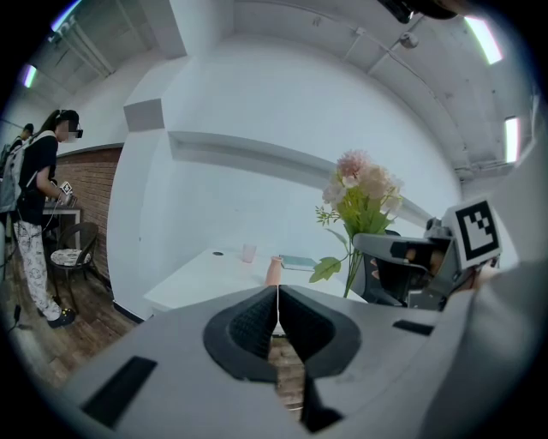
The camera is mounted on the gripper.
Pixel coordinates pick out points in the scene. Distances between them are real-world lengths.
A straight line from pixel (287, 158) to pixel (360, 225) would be 33.7 in long.
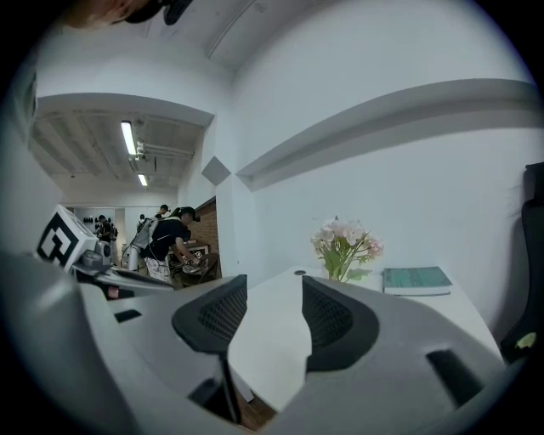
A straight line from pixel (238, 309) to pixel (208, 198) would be 77.1 in long.
